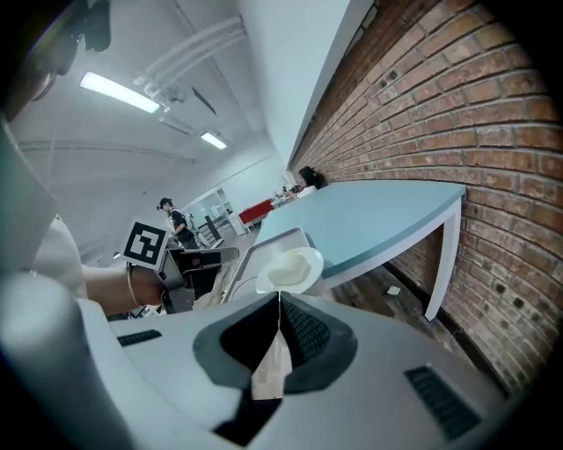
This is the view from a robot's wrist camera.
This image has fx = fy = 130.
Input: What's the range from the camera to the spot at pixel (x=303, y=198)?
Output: around 1.29 m
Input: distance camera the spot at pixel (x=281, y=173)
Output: around 4.42 m
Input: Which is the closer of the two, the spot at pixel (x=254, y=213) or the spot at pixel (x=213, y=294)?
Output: the spot at pixel (x=213, y=294)
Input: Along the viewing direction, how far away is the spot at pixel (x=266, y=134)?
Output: around 4.04 m
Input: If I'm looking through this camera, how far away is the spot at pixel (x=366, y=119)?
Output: around 0.53 m
